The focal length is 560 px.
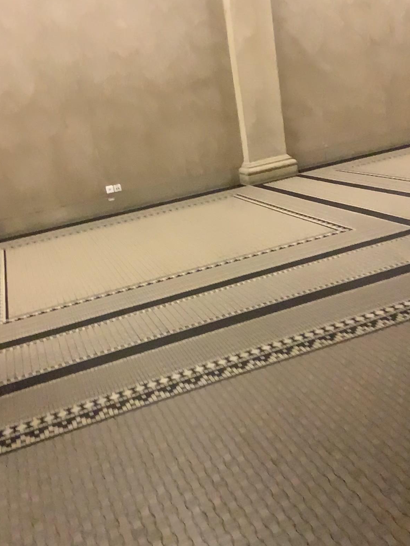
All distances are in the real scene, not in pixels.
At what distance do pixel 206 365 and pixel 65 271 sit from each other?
237cm

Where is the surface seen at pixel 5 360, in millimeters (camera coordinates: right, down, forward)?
(-1172, 511, 3257)

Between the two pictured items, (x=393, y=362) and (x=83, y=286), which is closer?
(x=393, y=362)

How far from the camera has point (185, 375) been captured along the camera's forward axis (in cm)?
274

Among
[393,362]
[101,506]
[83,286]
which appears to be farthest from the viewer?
[83,286]

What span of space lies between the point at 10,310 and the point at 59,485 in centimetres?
219

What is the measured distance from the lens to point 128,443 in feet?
7.68

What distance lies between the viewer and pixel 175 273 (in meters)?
4.34

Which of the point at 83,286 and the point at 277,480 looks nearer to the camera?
the point at 277,480

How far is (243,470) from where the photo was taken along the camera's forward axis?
2075 millimetres

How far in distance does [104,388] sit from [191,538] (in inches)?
43.2

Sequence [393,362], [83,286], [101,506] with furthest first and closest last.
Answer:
1. [83,286]
2. [393,362]
3. [101,506]

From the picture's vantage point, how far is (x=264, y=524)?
5.96 feet

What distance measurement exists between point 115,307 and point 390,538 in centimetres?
251

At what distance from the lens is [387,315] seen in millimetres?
3094

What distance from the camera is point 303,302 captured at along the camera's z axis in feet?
11.3

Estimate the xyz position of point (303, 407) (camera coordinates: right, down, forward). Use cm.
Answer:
(41, 56, 238)

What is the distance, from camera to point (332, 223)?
15.7ft

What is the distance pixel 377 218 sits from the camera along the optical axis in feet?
15.4

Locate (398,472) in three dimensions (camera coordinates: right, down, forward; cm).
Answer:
(66, 68, 195)

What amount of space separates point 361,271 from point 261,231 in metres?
1.35

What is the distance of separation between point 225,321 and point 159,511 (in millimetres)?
1551
